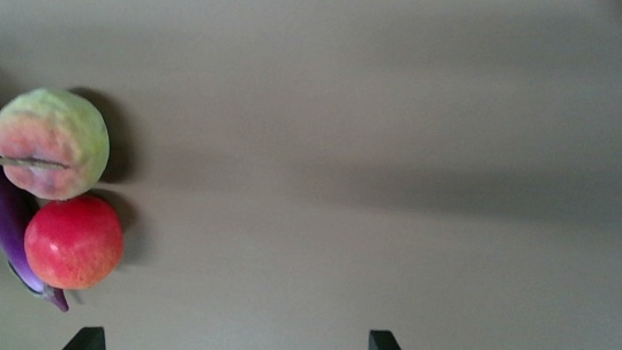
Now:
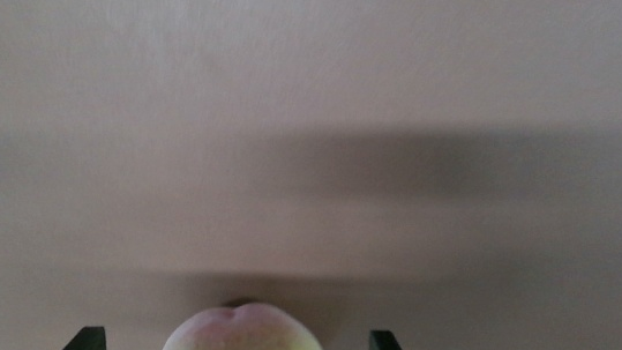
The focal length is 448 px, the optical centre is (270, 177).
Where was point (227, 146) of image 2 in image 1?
[68, 80]
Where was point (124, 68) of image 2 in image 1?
[5, 32]
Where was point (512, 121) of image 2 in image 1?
[219, 68]
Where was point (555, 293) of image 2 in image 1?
[261, 174]
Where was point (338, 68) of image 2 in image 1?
[118, 34]
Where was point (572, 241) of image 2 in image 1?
[265, 143]
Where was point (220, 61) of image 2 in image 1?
[55, 29]
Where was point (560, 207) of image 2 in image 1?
[254, 121]
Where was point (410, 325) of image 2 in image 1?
[186, 189]
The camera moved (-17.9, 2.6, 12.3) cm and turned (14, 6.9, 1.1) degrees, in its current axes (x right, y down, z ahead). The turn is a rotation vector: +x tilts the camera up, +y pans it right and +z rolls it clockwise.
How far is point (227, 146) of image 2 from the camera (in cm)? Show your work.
Match in image 1: (68, 80)
Lens distortion: small
Without the rotation = (68, 80) rotated by (-14, -6.9, -1.1) degrees = (3, 193)
Parallax in x = 3 - 227 = -224 px
Pixels from centre = 3 - 270 = -267 px
Depth = (focal length * move right - pixels from centre * move ahead) / parallax = (448 * (-17.9) - (-267) * 12.3) / (-224) = (-8019.2 - (-3284.1)) / (-224) = -4735.1 / (-224) = 21.1 cm
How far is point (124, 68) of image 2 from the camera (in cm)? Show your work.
Match in image 1: (5, 32)
Lens distortion: small
Without the rotation = (5, 32) rotated by (-14, -6.9, -1.1) degrees = (-60, 145)
Parallax in x = -60 - 124 = -184 px
Pixels from centre = -60 - 270 = -330 px
Depth = (focal length * move right - pixels from centre * move ahead) / parallax = (448 * (-17.9) - (-330) * 12.3) / (-184) = (-8019.2 - (-4059)) / (-184) = -3960.2 / (-184) = 21.5 cm
